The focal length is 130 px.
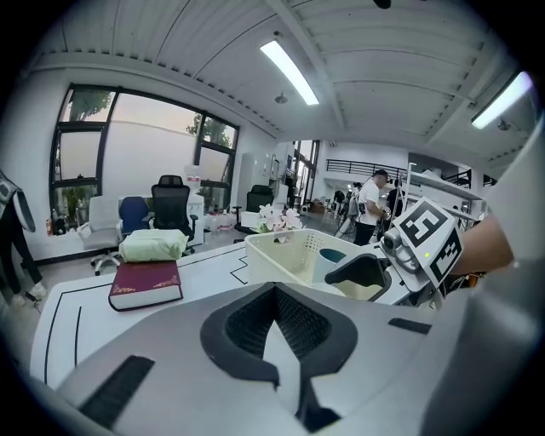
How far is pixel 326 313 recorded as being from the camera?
6.3 cm

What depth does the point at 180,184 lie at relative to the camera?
1.502 m

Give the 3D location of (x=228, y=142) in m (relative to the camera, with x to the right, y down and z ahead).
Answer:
(-1.028, -1.849, 2.703)

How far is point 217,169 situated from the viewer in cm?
276.0

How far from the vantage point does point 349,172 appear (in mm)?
4282

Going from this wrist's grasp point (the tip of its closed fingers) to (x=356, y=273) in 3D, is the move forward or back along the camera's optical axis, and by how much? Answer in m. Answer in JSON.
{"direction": "forward", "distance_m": 0.085}

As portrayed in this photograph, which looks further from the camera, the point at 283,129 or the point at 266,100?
the point at 283,129

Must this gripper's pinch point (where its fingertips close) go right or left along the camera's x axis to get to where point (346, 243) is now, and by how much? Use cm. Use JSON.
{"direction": "right", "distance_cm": 20.1}

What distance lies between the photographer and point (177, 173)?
6.614 ft

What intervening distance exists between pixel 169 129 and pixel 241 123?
1.570 metres

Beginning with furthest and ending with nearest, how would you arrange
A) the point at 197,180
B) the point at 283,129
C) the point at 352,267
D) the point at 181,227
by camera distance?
the point at 283,129 → the point at 197,180 → the point at 181,227 → the point at 352,267

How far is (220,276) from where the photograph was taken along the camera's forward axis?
1.108ft

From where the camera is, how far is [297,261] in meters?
0.394

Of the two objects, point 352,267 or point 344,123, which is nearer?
point 352,267

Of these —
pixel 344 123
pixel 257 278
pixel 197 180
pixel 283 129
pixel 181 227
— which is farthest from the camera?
pixel 283 129

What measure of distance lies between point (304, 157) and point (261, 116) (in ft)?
7.919

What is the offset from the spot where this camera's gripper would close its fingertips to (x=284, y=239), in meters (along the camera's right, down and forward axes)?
(0.027, 0.000, 0.246)

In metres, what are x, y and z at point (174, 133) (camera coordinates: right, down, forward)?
(-1.770, -1.583, 1.736)

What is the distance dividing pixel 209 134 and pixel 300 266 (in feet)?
10.047

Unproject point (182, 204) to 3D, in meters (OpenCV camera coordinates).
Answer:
(-1.213, -0.215, 1.545)

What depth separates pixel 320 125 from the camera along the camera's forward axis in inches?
104.49

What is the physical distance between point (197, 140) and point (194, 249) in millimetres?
2081

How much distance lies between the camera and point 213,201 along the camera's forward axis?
292.1cm

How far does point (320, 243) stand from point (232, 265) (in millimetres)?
291

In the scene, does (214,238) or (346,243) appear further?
(214,238)

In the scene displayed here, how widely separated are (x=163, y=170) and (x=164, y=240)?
2.436 m

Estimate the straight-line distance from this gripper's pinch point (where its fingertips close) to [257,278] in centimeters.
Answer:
13.8
